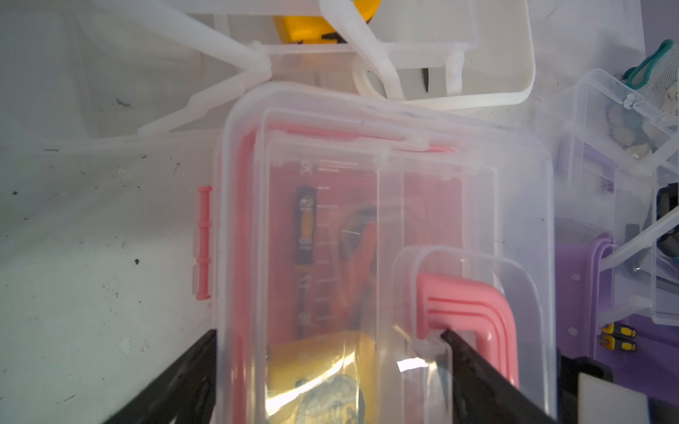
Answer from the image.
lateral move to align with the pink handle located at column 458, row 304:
right by 49 millimetres
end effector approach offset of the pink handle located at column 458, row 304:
6 millimetres
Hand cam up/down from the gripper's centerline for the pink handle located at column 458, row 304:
up
